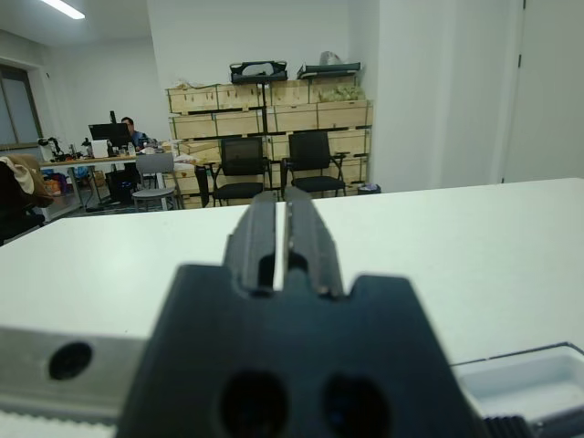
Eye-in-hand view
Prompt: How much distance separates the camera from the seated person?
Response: 3.11 m

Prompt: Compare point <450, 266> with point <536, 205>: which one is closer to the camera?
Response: point <450, 266>

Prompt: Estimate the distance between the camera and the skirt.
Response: skirt not visible

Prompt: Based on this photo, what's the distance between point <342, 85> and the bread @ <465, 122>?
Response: not found

